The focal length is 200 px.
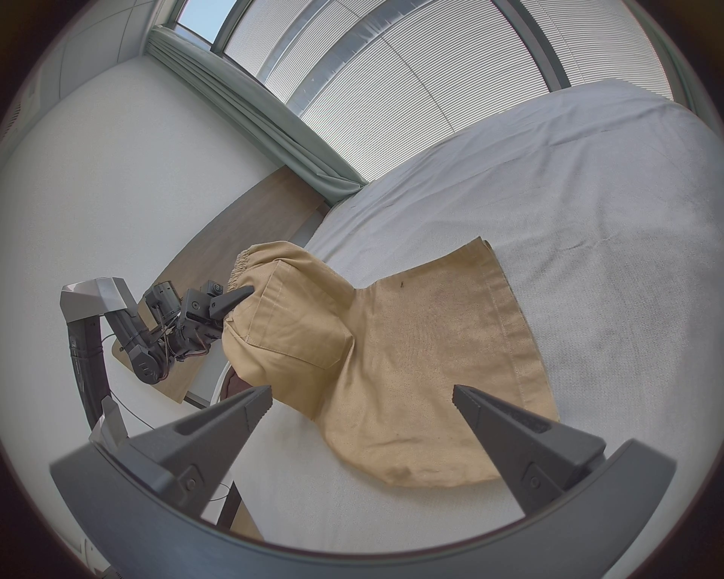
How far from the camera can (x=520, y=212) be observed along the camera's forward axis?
0.224m

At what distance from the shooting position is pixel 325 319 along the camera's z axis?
26.8 centimetres

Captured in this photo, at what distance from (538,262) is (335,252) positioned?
0.569 m

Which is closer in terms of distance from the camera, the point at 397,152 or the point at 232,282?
the point at 232,282

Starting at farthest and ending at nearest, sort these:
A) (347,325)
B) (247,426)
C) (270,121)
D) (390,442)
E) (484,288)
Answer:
(270,121)
(347,325)
(484,288)
(390,442)
(247,426)

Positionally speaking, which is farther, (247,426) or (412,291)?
(412,291)

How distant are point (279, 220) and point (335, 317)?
1.041 metres

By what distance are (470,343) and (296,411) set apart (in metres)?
0.286

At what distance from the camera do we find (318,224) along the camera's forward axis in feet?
4.256

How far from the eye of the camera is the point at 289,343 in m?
0.215

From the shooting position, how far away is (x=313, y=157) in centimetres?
108.5

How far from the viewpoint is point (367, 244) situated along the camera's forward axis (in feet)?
1.685

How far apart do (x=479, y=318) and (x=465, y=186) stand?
0.332 m

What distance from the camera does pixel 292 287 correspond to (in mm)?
249

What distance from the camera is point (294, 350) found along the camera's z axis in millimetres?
216

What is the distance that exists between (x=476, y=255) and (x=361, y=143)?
3.859 feet

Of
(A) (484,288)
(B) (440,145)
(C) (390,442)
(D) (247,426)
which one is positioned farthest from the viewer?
(B) (440,145)

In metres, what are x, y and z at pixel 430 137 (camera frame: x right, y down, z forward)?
(0.389, -0.859, 0.892)

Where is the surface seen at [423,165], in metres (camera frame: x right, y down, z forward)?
(0.252, -0.502, 0.684)

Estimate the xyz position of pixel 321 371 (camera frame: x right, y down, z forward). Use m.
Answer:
(-0.052, 0.106, 0.243)

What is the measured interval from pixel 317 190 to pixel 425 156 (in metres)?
0.758

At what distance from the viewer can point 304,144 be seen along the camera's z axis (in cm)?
102.4
